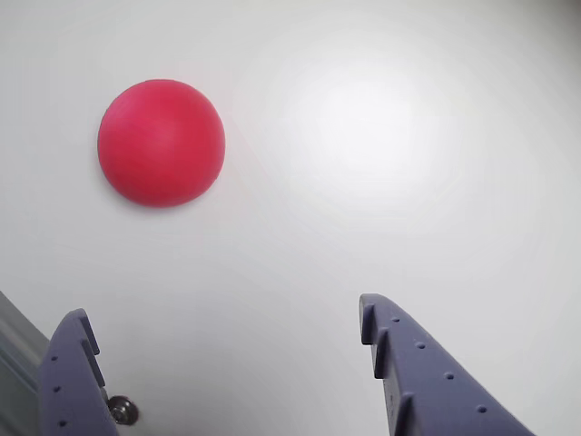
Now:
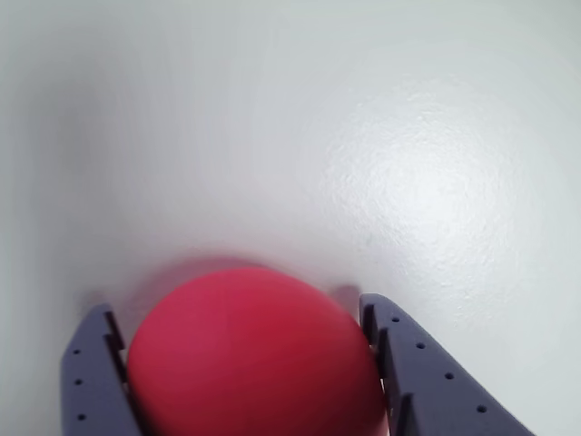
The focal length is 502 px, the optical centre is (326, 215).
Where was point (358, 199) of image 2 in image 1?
[227, 52]
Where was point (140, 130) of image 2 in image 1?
[124, 45]
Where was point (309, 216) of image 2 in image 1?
[205, 64]
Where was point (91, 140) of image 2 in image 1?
[100, 55]
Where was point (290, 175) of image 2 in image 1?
[195, 48]
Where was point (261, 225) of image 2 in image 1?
[184, 73]
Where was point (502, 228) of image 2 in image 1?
[305, 52]
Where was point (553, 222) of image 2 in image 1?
[337, 44]
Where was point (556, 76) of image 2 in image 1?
out of view
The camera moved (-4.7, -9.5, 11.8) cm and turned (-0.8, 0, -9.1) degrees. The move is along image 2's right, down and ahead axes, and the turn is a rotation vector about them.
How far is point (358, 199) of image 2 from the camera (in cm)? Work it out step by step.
In image 1: (227, 52)
Lens distortion: too large to triangulate
Estimated depth ≈ 13.3 cm
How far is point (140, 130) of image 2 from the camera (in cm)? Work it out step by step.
In image 1: (124, 45)
Lens distortion: too large to triangulate
Estimated depth ≈ 13.0 cm
